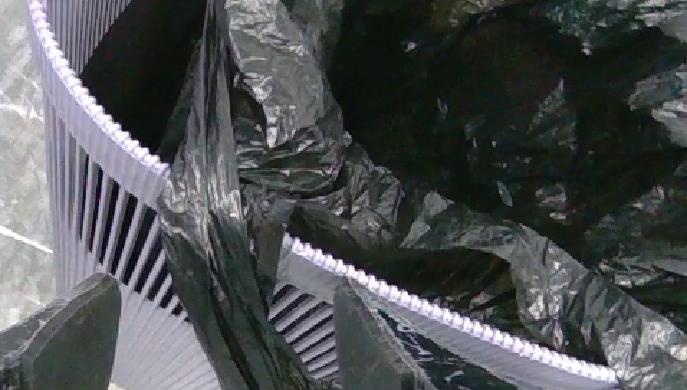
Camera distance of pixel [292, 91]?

0.145 m

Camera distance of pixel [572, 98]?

0.312 m

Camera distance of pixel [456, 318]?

0.149 m

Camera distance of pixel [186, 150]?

0.139 m

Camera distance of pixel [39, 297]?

0.389 m

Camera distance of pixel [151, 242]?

0.180 m

